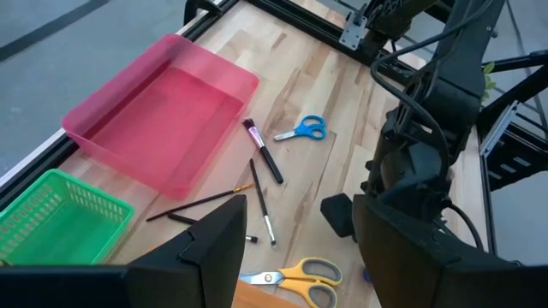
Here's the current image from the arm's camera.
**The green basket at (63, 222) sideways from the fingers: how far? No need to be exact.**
Left: 0.28 meters

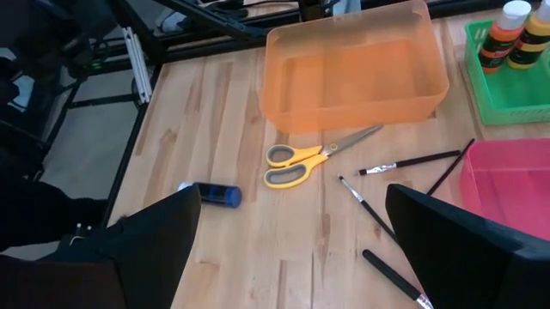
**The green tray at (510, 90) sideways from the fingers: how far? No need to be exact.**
Right: 0.32 meters

